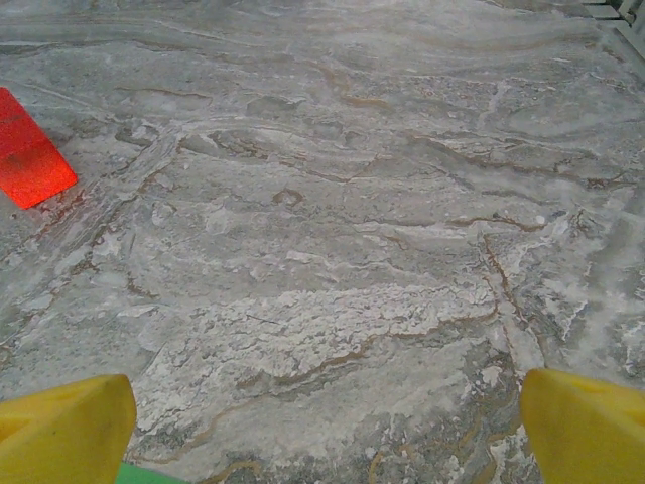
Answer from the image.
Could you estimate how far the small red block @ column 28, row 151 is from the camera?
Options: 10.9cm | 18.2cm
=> 18.2cm
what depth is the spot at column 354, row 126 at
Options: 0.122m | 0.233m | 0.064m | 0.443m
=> 0.233m
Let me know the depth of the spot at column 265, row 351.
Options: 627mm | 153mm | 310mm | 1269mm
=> 153mm
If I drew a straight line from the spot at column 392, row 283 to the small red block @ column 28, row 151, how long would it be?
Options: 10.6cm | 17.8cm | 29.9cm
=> 17.8cm
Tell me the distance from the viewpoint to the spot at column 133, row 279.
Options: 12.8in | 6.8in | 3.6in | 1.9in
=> 6.8in
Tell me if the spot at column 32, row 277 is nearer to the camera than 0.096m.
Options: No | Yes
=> No
